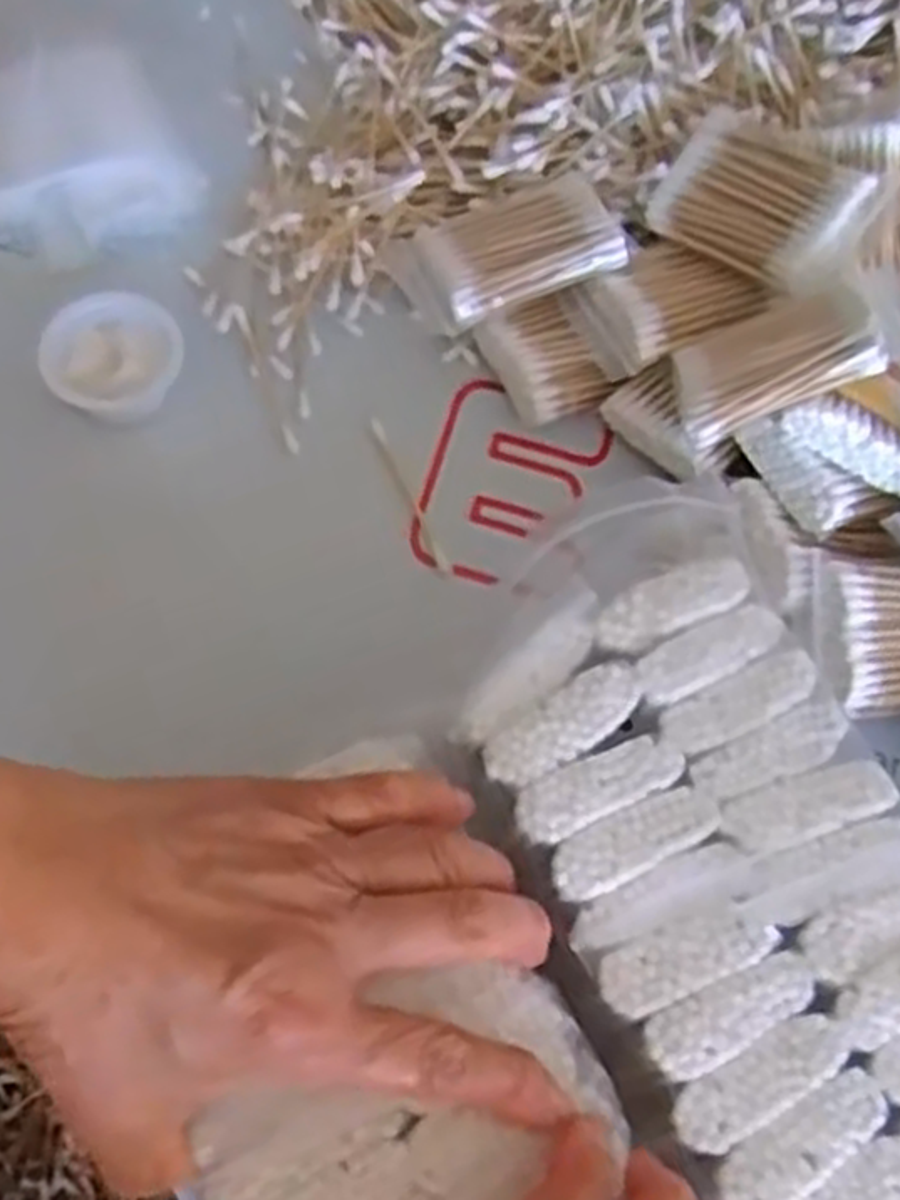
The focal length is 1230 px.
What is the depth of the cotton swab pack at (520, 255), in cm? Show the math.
Endpoints: (406, 295), (608, 211)
Physical span ≈ 9.1 cm
Span in pixels = √((608 - 406)² + (295 - 211)²) = 219 px
Distance = focal length · physical span / span in pixels = 1230 · 9.1 / 219 = 51.1 cm
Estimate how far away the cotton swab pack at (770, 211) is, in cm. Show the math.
Endpoints: (673, 163), (858, 251)
Physical span ≈ 8.3 cm
Span in pixels = √((858 - 673)² + (251 - 163)²) = 205 px
Distance = focal length · physical span / span in pixels = 1230 · 8.3 / 205 = 49.8 cm
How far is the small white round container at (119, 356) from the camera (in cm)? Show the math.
Endpoints: (36, 356), (184, 356)
Physical span ≈ 5.9 cm
Span in pixels = 184 - 36 = 148 px
Distance = focal length · physical span / span in pixels = 1230 · 5.9 / 148 = 49.0 cm
